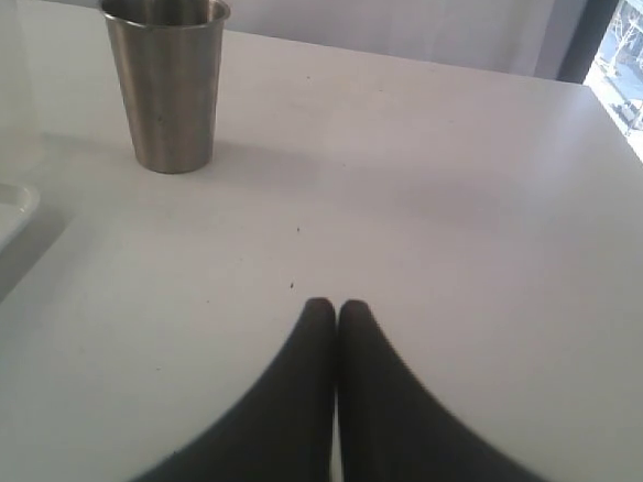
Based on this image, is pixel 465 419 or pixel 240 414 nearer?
pixel 240 414

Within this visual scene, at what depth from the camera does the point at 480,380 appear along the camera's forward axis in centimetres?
32.0

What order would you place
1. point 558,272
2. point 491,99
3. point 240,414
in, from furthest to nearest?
point 491,99, point 558,272, point 240,414

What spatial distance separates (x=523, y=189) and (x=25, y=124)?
422 millimetres

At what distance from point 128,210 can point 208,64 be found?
0.124m

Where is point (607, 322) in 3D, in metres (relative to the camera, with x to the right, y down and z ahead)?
(0.191, 0.055, 0.368)

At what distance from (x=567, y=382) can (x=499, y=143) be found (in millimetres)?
297

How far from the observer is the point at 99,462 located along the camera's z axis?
262mm

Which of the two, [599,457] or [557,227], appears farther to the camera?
[557,227]

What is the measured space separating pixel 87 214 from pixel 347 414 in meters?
0.353

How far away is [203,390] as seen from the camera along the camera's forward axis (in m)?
0.297

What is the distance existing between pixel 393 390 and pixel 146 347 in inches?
10.19

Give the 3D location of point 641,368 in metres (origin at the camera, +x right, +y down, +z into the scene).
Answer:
(0.197, 0.078, 0.340)

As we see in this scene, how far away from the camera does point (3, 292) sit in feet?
1.095

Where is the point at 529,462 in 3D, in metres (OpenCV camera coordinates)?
(0.105, 0.112, 0.284)

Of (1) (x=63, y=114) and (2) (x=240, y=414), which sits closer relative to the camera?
(2) (x=240, y=414)

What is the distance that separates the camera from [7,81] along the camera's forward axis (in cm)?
39.7

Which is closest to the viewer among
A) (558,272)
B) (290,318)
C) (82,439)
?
(82,439)

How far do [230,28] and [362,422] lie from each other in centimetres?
77.4

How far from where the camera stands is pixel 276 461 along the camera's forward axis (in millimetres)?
63

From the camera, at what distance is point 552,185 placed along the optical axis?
19.69 inches

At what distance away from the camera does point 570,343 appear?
0.349 m

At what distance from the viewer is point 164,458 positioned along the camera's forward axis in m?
0.267
